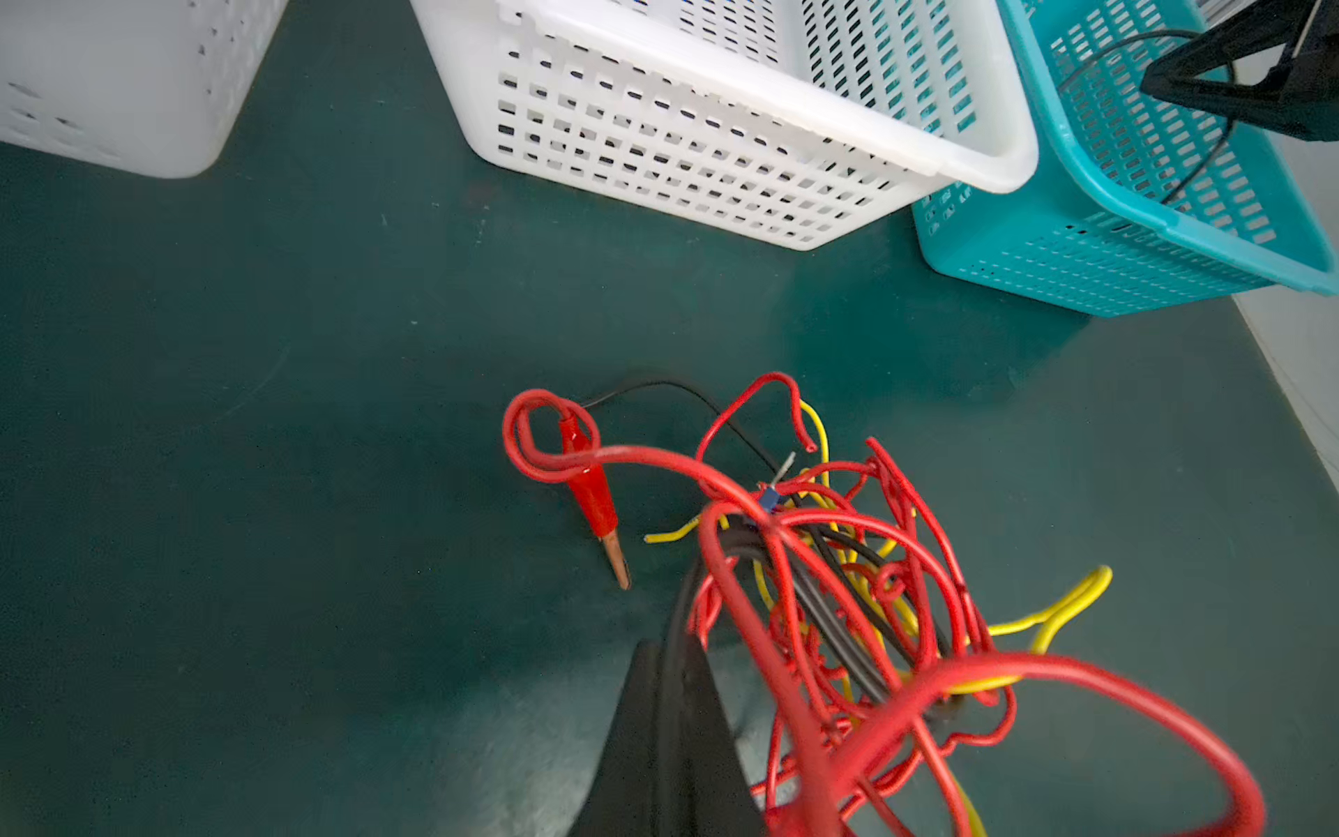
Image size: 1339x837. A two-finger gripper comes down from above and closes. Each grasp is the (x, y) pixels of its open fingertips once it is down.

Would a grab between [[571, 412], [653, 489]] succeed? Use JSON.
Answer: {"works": false, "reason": "finger_hits_object"}

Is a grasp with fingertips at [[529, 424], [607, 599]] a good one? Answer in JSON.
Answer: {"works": false, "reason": "misses"}

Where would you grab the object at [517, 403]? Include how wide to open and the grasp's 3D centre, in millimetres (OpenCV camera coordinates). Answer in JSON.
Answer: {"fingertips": [[587, 503], [635, 404]], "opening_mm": 34, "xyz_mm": [-15, 14, 145]}

